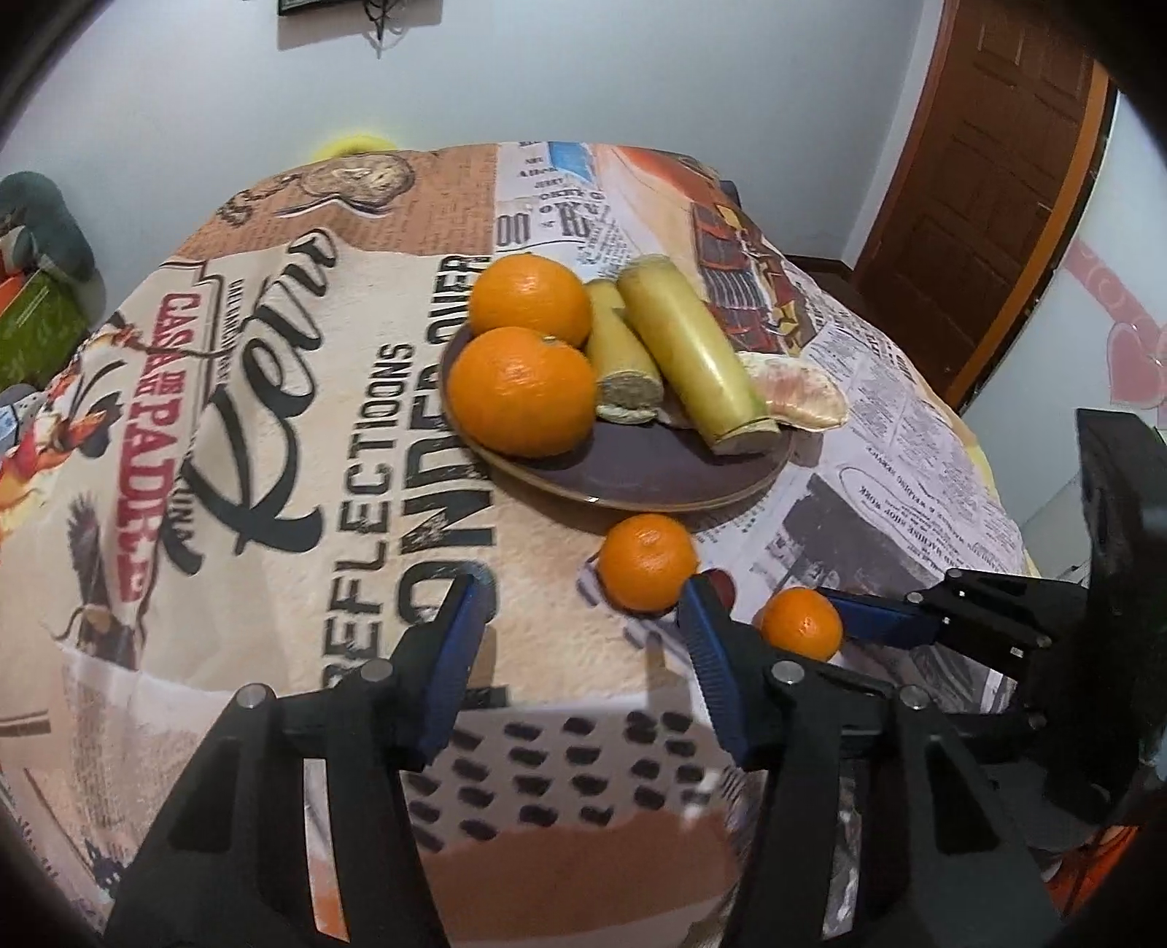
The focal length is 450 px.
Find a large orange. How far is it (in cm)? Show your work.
Position in the image: (520, 389)
Endpoints: (452, 367), (593, 421)
Apparent size = √((593 − 452)² + (421 − 367)²) = 151 px
True size ≈ 6.1 cm
Distance = focal length × true size / apparent size = 450 × 6.1 / 151 = 18.2 cm
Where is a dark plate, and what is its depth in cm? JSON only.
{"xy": [654, 465], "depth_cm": 20.7}
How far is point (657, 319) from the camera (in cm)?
20.7
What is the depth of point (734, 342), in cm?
27.8
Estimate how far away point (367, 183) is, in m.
0.356
